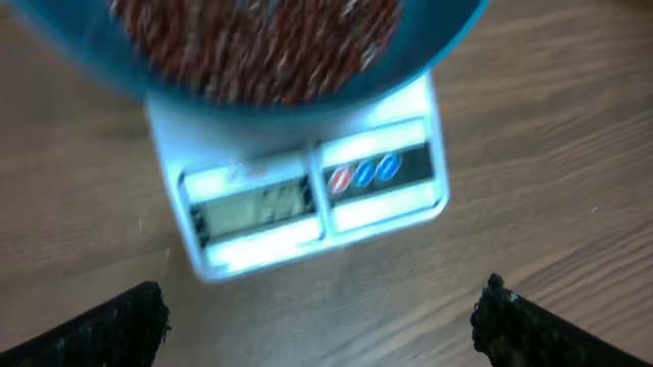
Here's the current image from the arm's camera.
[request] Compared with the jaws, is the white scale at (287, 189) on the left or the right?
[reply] left
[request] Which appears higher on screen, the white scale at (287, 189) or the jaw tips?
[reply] the white scale at (287, 189)
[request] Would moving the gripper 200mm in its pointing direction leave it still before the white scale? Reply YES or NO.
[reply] NO
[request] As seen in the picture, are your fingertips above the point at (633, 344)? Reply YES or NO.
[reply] YES
